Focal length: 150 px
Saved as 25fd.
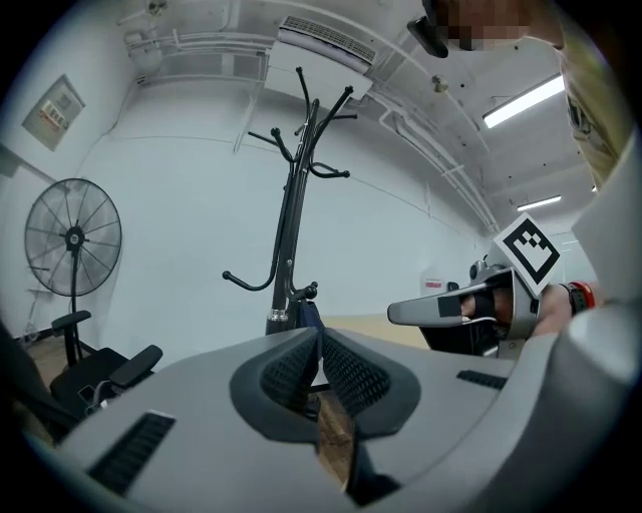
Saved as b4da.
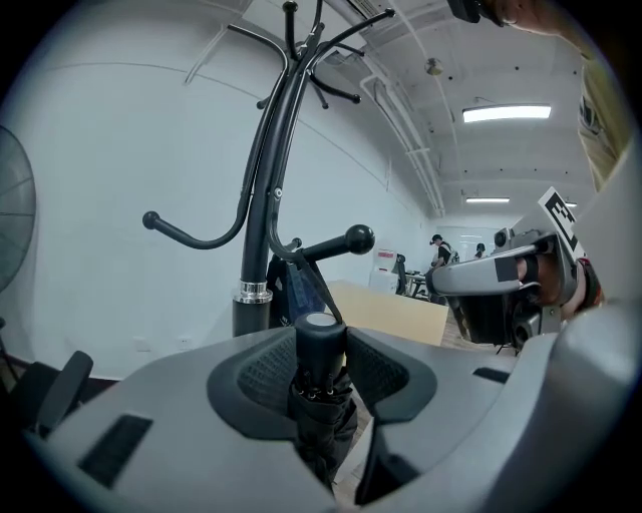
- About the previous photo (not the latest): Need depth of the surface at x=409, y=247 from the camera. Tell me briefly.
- That's 1.98m.
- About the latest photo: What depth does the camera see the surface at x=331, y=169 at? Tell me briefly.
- Maybe 1.53m.
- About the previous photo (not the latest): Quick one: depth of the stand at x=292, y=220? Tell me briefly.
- Close to 0.36m.
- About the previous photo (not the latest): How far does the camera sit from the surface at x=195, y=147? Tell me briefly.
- Roughly 1.00m from the viewpoint.
